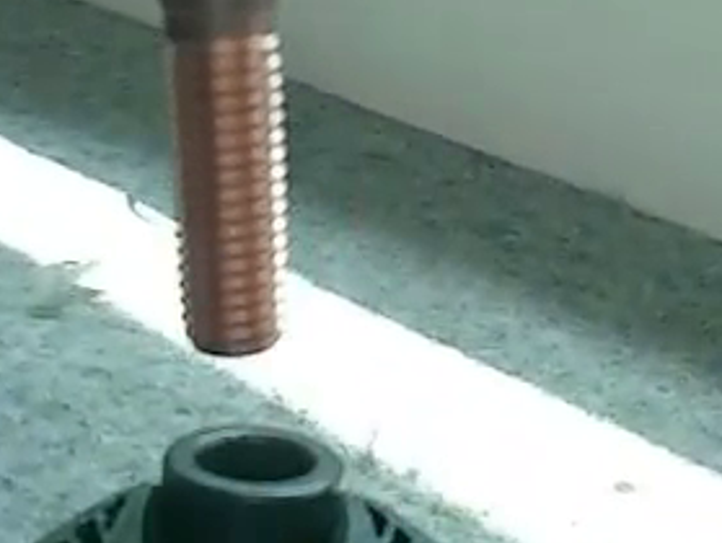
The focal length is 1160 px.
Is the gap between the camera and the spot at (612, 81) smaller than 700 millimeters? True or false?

true

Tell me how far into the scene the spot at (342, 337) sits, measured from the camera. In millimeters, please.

roughly 386 millimeters

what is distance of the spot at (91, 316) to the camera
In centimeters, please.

roughly 37.5 centimeters

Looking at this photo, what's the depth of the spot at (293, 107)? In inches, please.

roughly 21.3 inches

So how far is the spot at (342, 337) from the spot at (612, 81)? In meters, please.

roughly 0.178 meters

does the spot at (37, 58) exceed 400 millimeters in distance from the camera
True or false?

true

